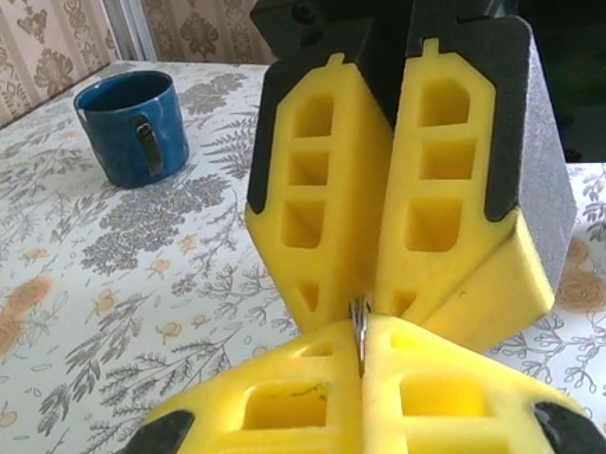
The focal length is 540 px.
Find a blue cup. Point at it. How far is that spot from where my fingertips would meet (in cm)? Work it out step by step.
Where the fingertips would meet: pixel (363, 345), depth ≈ 9.4 cm
Blue cup: pixel (130, 112), depth ≈ 46.5 cm
Ahead = object depth - fingertip depth = 46.5 - 9.4 = 37.1 cm
Right of the fingertips ≈ -19.3 cm
Down from the fingertips ≈ -6.4 cm
Straight-line distance = sqrt(ahead^2 + right^2 + down^2) = sqrt(37.1^2 + (-19.3)^2 + (-6.4)^2) = 42.3 cm
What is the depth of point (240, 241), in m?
0.43
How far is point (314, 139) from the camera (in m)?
0.12
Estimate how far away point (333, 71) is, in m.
0.12
